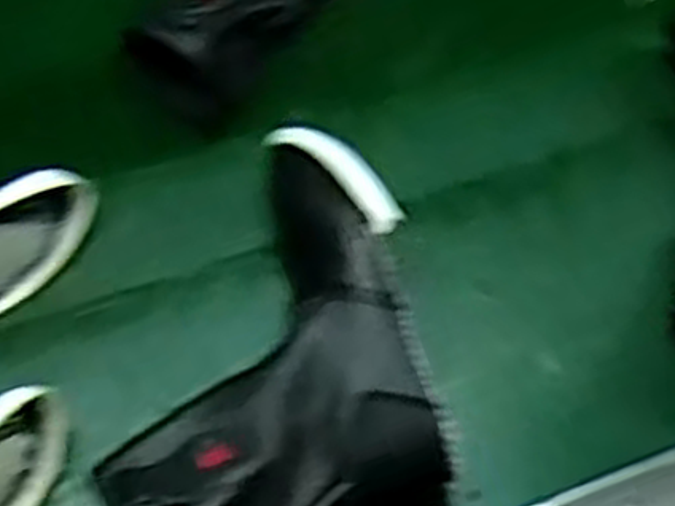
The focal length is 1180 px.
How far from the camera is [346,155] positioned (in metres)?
0.855

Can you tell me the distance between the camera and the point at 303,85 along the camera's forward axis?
984 mm

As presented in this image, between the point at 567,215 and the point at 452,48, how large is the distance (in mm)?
189

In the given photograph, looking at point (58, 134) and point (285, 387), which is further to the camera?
point (58, 134)

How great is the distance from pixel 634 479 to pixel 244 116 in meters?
0.419

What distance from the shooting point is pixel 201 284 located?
0.925m

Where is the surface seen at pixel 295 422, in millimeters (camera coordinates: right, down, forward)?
(-28, 113, 797)

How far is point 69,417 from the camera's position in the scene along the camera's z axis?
855mm

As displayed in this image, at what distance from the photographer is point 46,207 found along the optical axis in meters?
0.885

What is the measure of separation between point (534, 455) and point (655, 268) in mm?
190

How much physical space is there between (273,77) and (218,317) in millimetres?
206

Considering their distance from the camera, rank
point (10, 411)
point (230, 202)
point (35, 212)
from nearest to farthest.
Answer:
point (10, 411)
point (35, 212)
point (230, 202)

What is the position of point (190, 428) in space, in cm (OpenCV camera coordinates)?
(-9.7, 11.6, 78.5)

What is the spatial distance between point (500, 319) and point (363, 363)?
0.151 metres

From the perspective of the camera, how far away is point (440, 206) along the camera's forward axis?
38.08 inches

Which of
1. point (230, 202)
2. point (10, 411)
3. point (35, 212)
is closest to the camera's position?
point (10, 411)

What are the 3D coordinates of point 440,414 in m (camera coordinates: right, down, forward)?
(0.071, 0.112, 0.829)

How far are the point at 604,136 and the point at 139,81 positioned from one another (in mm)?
400

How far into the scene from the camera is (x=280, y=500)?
787 millimetres

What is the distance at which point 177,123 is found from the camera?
98.2 cm

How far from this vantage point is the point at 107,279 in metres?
0.934

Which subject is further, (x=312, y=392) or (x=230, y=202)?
(x=230, y=202)
